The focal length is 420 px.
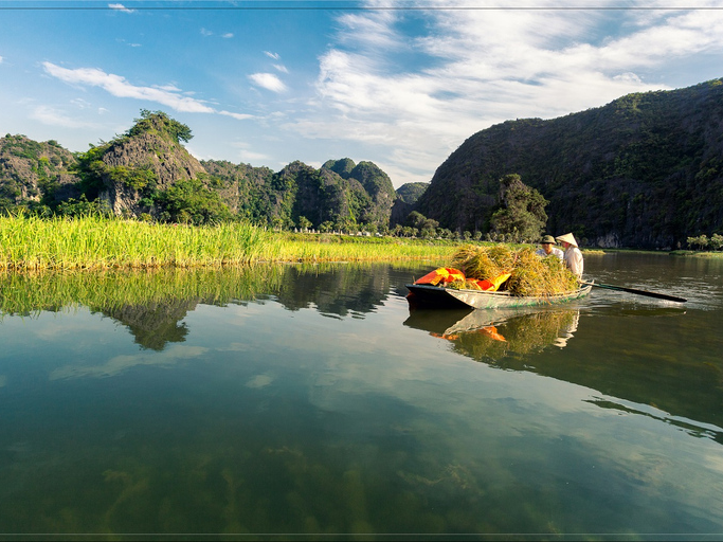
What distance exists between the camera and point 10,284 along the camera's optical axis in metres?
9.57

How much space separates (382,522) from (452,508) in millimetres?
458

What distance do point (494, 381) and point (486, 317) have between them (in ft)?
14.3

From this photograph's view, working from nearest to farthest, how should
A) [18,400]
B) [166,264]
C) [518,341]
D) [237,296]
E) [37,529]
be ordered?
1. [37,529]
2. [18,400]
3. [518,341]
4. [237,296]
5. [166,264]

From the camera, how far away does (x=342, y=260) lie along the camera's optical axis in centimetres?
2388

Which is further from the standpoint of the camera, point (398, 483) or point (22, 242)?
point (22, 242)

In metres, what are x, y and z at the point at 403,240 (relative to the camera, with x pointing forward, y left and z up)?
(43.42, -4.42, 3.13)

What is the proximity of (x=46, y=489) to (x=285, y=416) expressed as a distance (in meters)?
1.67

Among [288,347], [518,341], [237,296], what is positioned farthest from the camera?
[237,296]

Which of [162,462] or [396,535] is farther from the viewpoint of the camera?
[162,462]

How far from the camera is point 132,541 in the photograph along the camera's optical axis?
2.12 meters

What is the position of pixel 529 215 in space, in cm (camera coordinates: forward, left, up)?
(6499, -2624, 863)

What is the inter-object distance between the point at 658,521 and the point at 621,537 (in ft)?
1.15

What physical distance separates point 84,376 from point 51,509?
7.76 feet

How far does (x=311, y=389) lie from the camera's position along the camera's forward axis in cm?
428

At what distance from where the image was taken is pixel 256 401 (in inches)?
153

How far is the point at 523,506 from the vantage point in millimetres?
2565

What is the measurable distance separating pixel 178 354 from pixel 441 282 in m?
5.75

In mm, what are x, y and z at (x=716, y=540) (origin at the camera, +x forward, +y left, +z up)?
(2401, -2035, -1547)

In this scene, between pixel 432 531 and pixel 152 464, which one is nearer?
pixel 432 531

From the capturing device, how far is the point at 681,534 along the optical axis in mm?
2430

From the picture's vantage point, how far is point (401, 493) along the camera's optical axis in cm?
262

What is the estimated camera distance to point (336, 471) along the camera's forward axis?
280 centimetres
